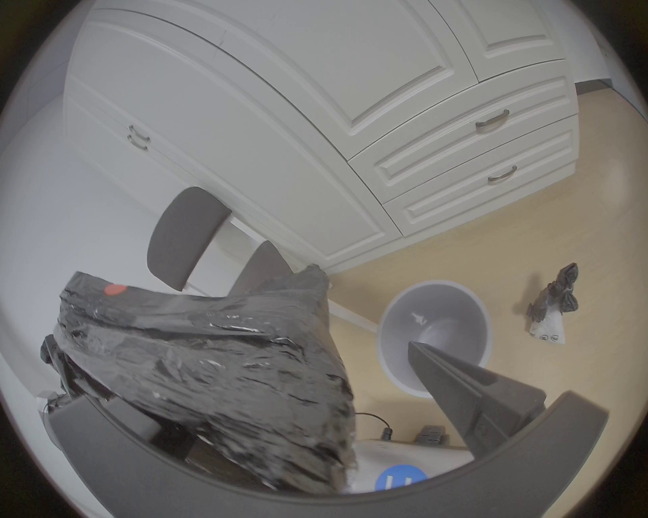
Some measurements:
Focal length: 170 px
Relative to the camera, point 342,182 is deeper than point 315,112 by 15 cm.
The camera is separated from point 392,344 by 37 cm.
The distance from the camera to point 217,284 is 83 cm.
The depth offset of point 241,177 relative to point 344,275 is -39 cm.
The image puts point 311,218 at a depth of 62 cm.
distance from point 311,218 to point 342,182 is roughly 18 cm
